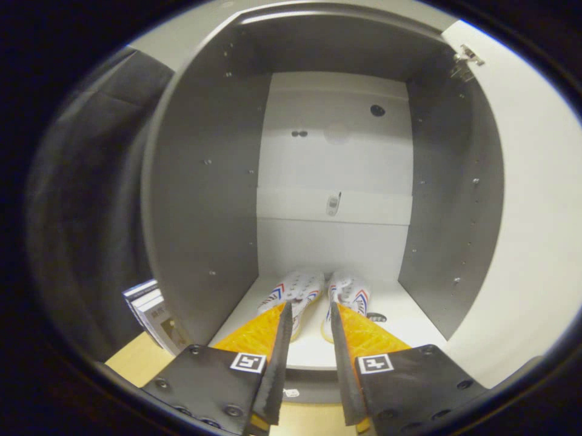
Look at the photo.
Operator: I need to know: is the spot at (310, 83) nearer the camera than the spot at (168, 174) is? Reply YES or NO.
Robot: NO
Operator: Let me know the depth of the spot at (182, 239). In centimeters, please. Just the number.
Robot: 19.1
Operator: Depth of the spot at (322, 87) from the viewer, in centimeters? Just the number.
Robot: 36.9
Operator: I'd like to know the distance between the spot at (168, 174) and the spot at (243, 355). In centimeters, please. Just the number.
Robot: 17.8
